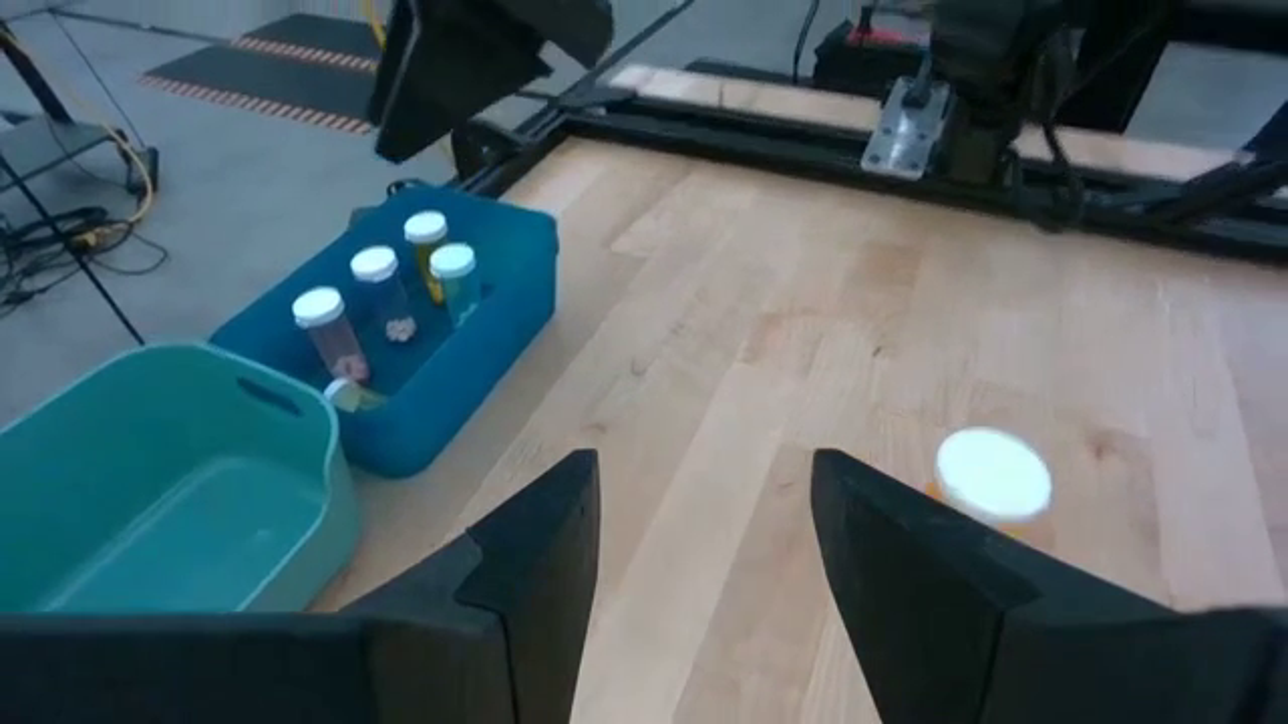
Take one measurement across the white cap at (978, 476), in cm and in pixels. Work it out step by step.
Actual size ≈ 4.5 cm
Edge pixels: (936, 476), (1049, 476)
Apparent size = 1049 - 936 = 113 px
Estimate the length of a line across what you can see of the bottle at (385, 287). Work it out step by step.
Actual size ≈ 6.3 cm
Edge pixels: (366, 248), (410, 336)
Apparent size = √((410 - 366)² + (336 - 248)²) = 98 px
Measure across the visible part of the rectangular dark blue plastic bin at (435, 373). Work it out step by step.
Actual size ≈ 13.7 cm
Edge pixels: (336, 240), (498, 381)
Apparent size = √((498 - 336)² + (381 - 240)²) = 215 px
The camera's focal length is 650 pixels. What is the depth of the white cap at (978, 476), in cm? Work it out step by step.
Depth = focal length · actual size / apparent size = 650 · 4.5 / 113 = 25.9 cm
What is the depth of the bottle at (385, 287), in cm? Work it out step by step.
Depth = focal length · actual size / apparent size = 650 · 6.3 / 98 = 41.8 cm
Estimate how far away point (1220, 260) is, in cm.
46.6
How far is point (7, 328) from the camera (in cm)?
176.7
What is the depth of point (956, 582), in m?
0.064
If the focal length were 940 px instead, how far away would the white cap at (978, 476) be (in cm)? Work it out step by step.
Depth = focal length · actual size / apparent size = 940 · 4.5 / 113 = 37.4 cm
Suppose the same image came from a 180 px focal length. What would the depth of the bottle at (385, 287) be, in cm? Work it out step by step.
Depth = focal length · actual size / apparent size = 180 · 6.3 / 98 = 11.6 cm
